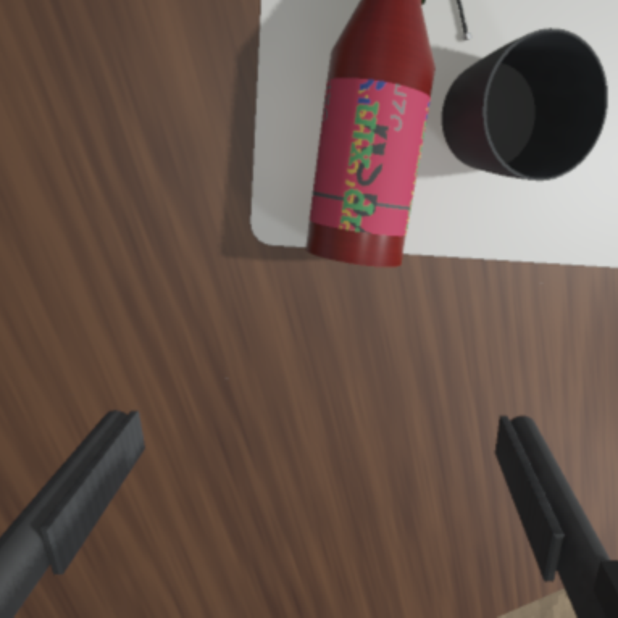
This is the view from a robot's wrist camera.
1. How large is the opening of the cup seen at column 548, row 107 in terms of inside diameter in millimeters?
62
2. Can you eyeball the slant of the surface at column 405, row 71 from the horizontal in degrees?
9
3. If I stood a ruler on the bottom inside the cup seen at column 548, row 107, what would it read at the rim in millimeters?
51
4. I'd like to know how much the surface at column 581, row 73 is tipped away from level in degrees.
87
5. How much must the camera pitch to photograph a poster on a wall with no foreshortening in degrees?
71
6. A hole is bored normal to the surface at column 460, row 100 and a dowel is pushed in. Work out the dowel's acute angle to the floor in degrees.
5
